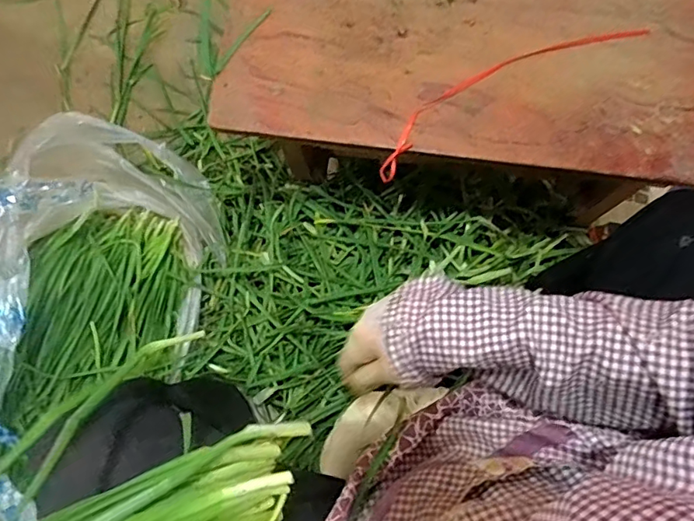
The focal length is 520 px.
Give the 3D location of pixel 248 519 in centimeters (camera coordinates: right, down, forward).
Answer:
(-6.1, 16.2, 32.5)

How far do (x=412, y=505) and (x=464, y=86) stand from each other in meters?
0.430

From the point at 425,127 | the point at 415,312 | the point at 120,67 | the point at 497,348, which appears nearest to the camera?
the point at 497,348

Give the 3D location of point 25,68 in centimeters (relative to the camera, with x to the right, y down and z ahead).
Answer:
(-64.6, -38.5, 105.5)

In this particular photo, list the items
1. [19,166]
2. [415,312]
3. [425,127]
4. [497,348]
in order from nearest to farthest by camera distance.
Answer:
1. [497,348]
2. [415,312]
3. [425,127]
4. [19,166]

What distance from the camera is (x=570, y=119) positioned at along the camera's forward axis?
0.573 meters

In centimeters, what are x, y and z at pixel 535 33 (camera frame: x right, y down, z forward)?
(21.2, -25.5, 58.0)

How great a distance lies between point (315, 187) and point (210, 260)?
197 mm

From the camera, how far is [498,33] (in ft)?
1.949

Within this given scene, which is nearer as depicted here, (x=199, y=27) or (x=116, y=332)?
(x=116, y=332)

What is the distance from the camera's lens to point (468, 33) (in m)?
0.594

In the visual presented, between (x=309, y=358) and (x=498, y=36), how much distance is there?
0.476 meters

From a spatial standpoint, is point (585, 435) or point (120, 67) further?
point (120, 67)

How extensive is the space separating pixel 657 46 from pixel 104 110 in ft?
3.097

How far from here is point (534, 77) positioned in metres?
0.571

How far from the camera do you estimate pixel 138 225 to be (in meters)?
0.812

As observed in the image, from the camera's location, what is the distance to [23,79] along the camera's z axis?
105.0 centimetres

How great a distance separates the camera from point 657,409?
357 mm

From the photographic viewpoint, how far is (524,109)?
1.856 feet

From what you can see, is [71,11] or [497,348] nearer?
[497,348]

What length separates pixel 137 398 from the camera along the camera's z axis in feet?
1.439

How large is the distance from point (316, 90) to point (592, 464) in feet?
1.491

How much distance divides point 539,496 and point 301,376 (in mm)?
424
